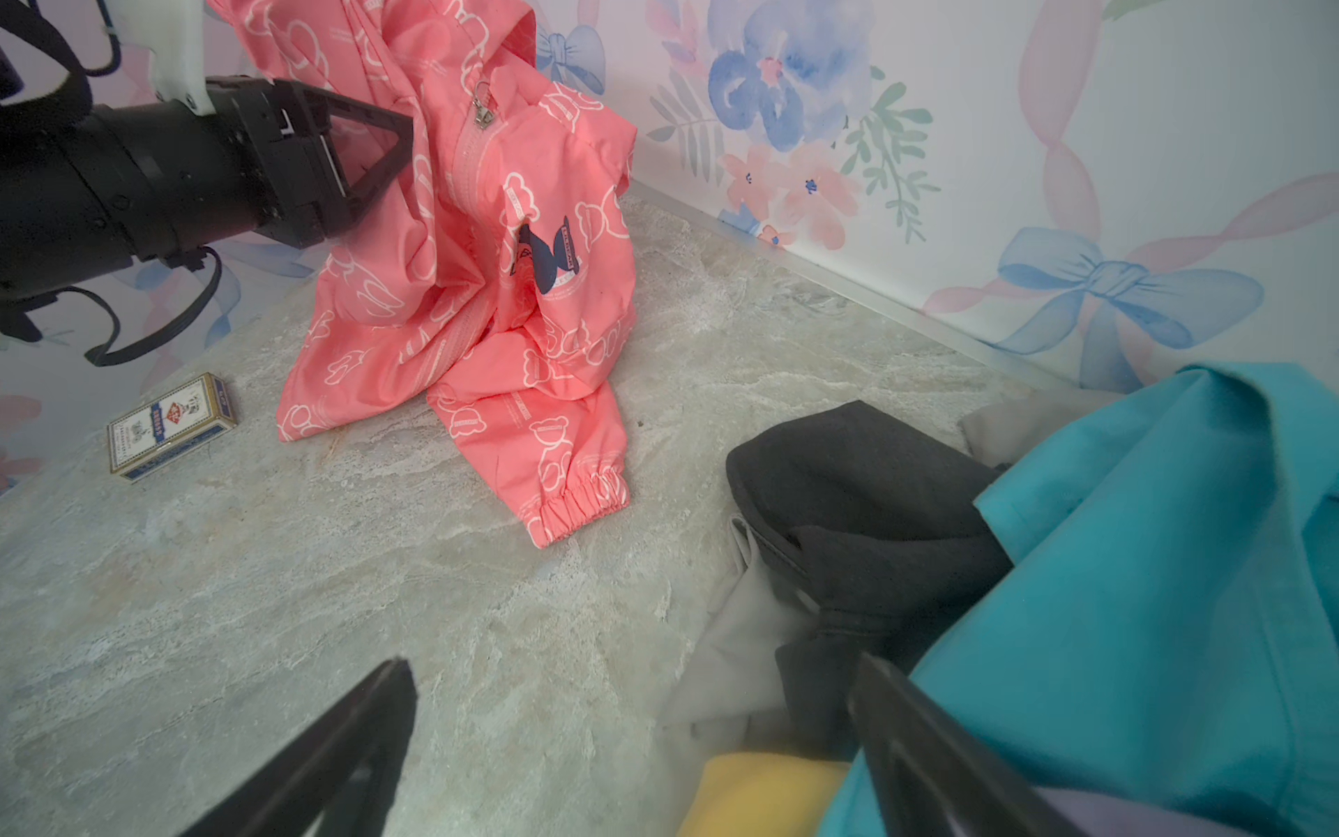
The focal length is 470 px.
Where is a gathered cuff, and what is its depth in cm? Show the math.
Location: (593, 495)
Endpoints: (527, 527), (623, 477)
Apparent size = sqrt((623 - 527)**2 + (527 - 477)**2) = 108 px
Real size ~ 7.8 cm
Depth = focal length * real size / apparent size = 470 * 7.8 / 108 = 33.9 cm
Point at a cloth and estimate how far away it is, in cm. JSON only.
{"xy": [476, 286], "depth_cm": 39.3}
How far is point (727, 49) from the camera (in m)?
0.419
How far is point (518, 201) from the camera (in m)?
0.312
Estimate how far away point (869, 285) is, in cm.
47.5
